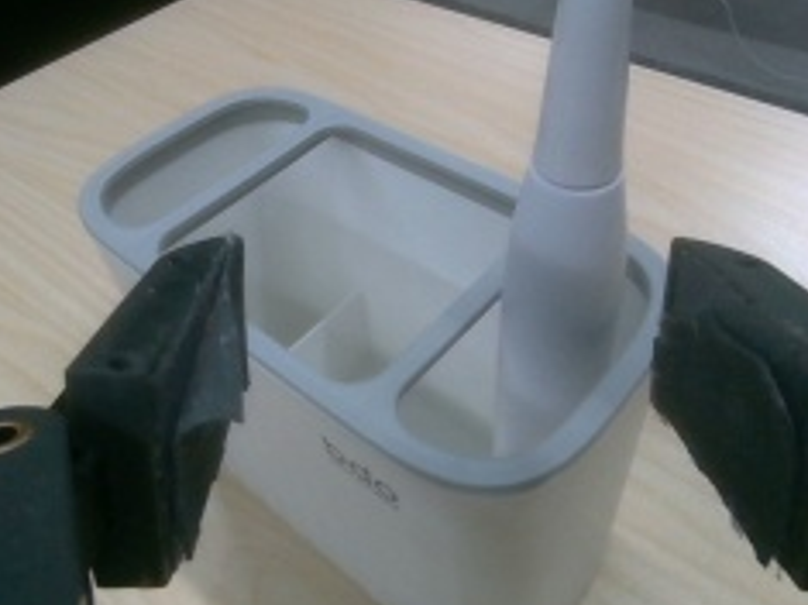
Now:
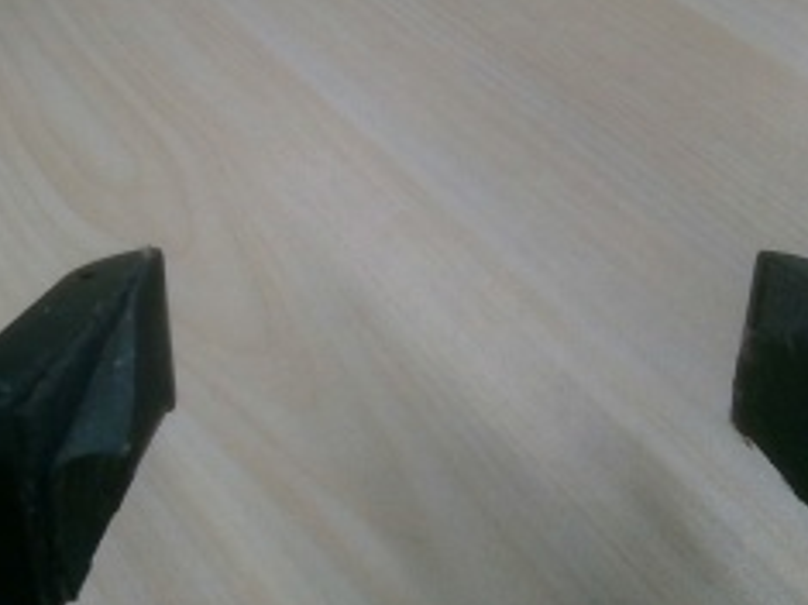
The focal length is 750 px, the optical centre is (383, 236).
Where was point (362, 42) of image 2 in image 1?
out of view
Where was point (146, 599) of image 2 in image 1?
out of view
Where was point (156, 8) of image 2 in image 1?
out of view
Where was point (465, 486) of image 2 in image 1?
out of view
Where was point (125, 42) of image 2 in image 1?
out of view
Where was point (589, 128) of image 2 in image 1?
out of view
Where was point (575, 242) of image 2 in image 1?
out of view
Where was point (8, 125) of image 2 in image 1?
out of view
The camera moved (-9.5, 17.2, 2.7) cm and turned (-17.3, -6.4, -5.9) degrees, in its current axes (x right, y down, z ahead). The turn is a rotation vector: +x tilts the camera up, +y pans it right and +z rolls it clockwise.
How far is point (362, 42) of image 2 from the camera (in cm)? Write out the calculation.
In image 1: out of view, so can't triangulate
Depth ~ 18.6 cm
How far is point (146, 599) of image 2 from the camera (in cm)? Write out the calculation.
In image 1: out of view, so can't triangulate
Depth ~ 12.6 cm
